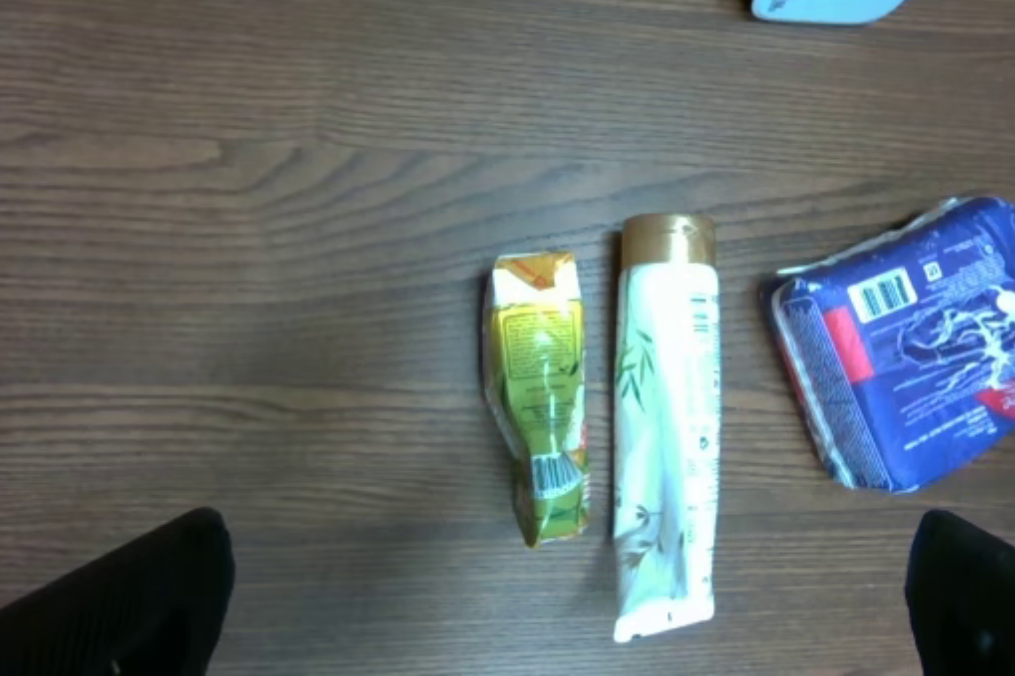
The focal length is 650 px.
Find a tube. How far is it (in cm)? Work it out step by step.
Position in the image: (669, 286)
Edges: (667, 216), (667, 629)
Size in the image = 629 - 216 = 413 px
Physical size ~ 19.5 cm
Distance = focal length * physical size / size in the image = 650 * 19.5 / 413 = 30.7 cm
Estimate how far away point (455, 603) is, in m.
0.334
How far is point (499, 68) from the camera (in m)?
0.351
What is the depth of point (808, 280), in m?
0.326
